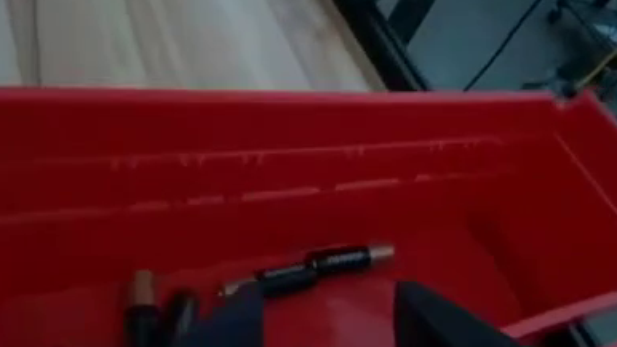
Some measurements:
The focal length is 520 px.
Q1. Of point (165, 43) and the red bin at (230, 131), which lies nearer to the camera? Use a full sentence.
A1. Of the red bin at (230, 131) and point (165, 43), the one nearer the lens is the red bin at (230, 131).

Q2. Range to point (192, 26)? Use a full sentence.
A2. Along the camera's viewing axis, point (192, 26) is 0.354m out.

Q3. depth from camera for point (451, 234)
Use a full sentence.
A3. The camera depth at point (451, 234) is 0.314m.

Q4. the depth at point (83, 304)? Use a full sentence.
A4. The distance from the camera to point (83, 304) is 0.200m.

Q5. Tell me: point (310, 133) or point (402, 5), which is nearer the camera? Use a full sentence.
A5. In the depth comparison of point (310, 133) and point (402, 5), the closer one is point (310, 133).

Q6. Can you tell how far point (536, 226) is from the camera? Use a full sentence.
A6. The depth of point (536, 226) is 0.292m.

